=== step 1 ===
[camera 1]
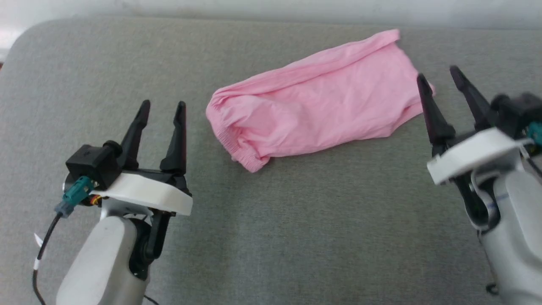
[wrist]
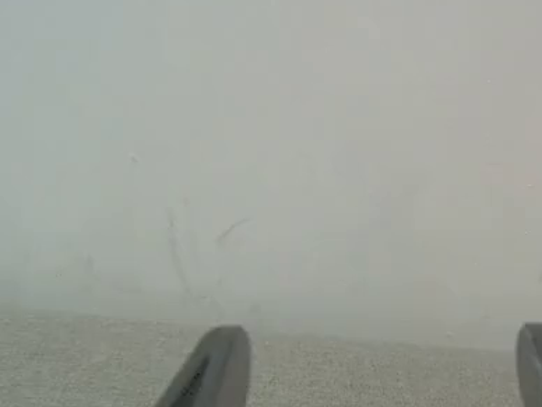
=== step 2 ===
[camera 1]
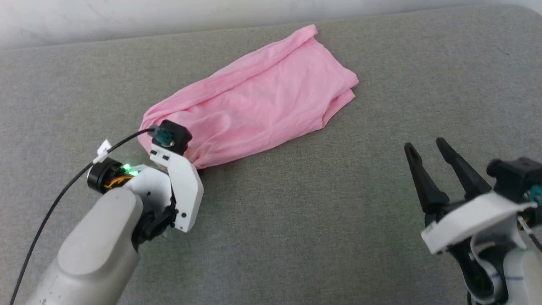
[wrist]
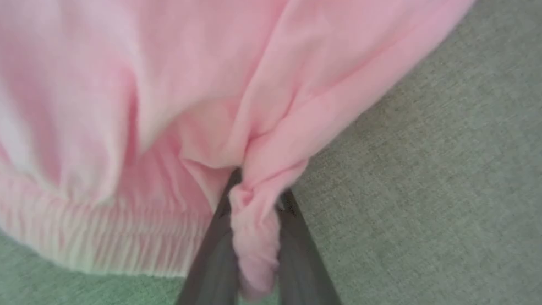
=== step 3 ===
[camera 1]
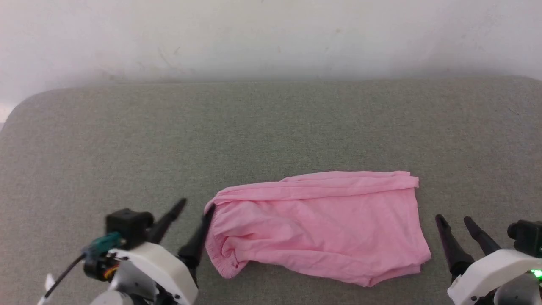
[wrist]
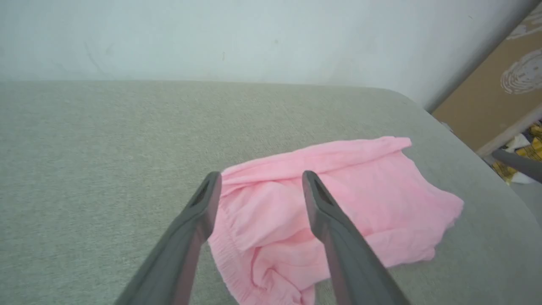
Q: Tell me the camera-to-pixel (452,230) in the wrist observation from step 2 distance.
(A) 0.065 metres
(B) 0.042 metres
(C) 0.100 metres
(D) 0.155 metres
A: C
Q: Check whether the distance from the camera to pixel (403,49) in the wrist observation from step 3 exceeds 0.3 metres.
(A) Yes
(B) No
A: A
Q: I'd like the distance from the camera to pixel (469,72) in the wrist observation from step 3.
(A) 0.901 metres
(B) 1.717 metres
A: A
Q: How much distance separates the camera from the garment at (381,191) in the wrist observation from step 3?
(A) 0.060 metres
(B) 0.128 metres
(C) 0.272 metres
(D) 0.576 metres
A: C
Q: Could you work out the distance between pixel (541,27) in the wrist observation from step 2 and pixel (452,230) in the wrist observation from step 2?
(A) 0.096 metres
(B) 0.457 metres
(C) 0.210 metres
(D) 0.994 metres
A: A
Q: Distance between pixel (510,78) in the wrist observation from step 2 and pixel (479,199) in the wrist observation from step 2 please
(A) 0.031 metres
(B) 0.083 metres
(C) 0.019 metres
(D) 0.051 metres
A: D
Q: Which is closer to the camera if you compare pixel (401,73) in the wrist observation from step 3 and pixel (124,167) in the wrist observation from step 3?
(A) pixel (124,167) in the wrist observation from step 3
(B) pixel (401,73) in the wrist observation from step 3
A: A
